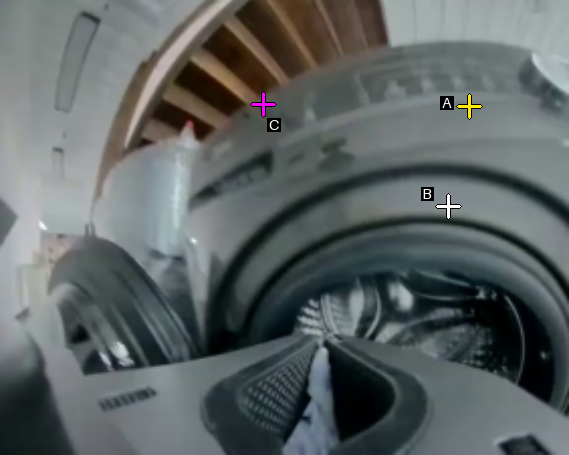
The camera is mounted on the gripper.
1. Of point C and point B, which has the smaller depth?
Point B.
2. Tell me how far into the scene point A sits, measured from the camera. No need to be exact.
About 8 cm.
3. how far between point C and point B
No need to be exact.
About 21 cm.
